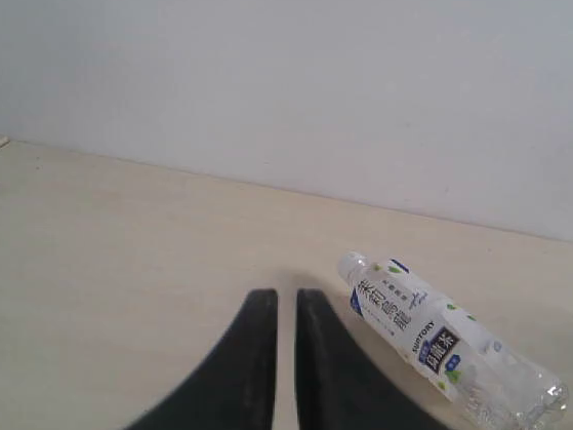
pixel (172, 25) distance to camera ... 60 centimetres
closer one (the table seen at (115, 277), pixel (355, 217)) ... the table seen at (115, 277)
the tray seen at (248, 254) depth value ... no tray in view
